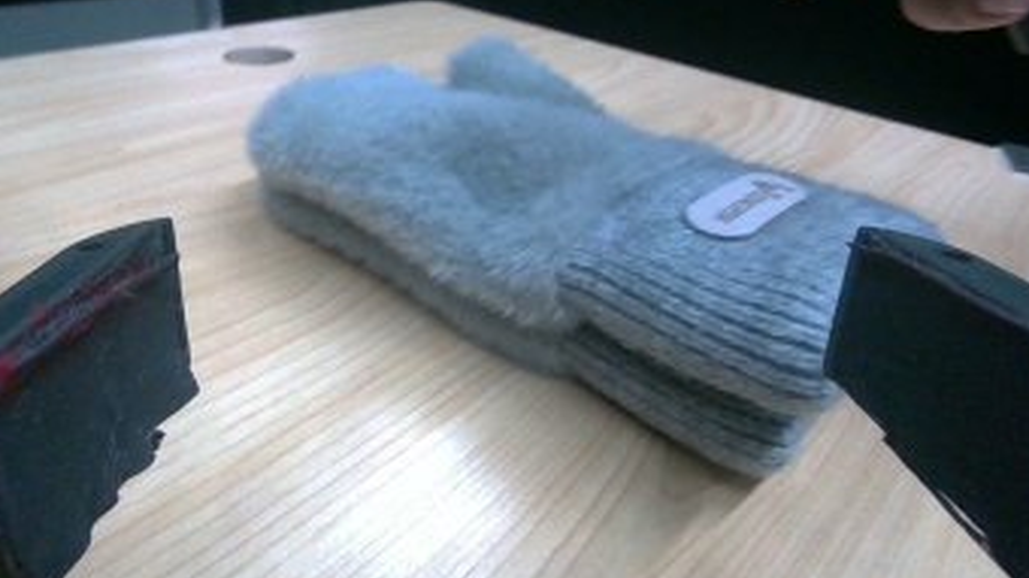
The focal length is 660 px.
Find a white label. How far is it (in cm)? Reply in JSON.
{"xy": [746, 207], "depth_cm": 16.2}
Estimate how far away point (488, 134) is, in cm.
19.1
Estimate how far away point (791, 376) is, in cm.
12.6
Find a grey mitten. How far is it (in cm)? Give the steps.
Pixel: (531, 210)
Endpoints: (508, 354), (623, 124)
Size in the image = √((623 - 508)² + (354 - 124)²) = 257 px
Actual size ≈ 7.5 cm
Depth = focal length × actual size / size in the image = 660 × 7.5 / 257 = 19.3 cm
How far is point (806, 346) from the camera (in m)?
0.13
